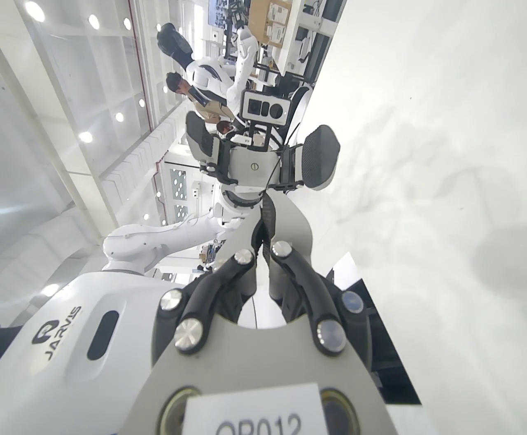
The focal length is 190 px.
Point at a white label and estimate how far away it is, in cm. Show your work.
Position in the image: (291, 410)
Opposite edges: (185, 409), (322, 409)
Size in pixels = 322 - 185 = 137 px
True size: about 3.4 cm
Distance from the camera = focal length * true size / size in pixels = 190 * 3.4 / 137 = 4.7 cm
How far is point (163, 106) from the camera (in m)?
5.305
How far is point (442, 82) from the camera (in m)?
0.185
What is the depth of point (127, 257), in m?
0.463
